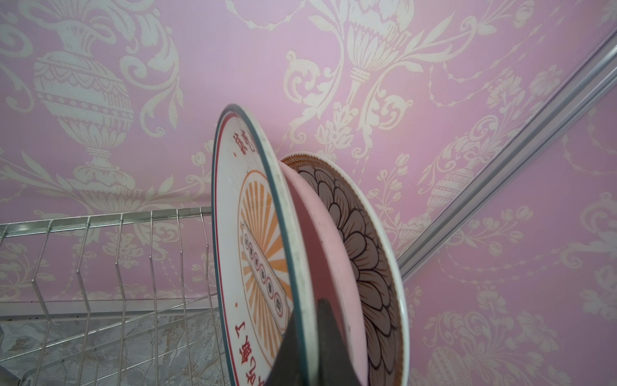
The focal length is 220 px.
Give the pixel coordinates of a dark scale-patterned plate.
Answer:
(363, 240)

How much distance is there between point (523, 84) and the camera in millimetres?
313

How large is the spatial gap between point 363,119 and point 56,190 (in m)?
0.416

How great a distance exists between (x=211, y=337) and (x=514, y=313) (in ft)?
1.834

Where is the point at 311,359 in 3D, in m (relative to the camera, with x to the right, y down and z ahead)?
(0.000, 0.047, 0.063)

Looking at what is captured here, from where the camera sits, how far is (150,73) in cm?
22.6

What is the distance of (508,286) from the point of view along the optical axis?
37.9 centimetres

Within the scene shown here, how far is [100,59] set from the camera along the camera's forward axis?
0.212 m

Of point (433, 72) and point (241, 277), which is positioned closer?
point (241, 277)

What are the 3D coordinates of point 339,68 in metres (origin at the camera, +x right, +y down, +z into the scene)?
(0.035, -0.133, 0.256)

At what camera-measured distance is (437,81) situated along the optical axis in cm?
28.7

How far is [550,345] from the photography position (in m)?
0.324

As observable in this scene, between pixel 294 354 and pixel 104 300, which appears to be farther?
pixel 104 300

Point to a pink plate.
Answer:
[320,240]

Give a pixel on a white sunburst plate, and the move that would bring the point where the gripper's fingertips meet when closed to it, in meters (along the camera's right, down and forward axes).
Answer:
(257, 240), offset (-0.037, -0.015, 0.065)

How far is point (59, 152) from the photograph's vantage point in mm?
256

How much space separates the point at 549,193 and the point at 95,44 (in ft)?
2.033

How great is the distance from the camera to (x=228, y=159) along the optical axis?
0.172 m

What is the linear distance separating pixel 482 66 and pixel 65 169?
54.8 cm

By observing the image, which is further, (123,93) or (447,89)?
(447,89)
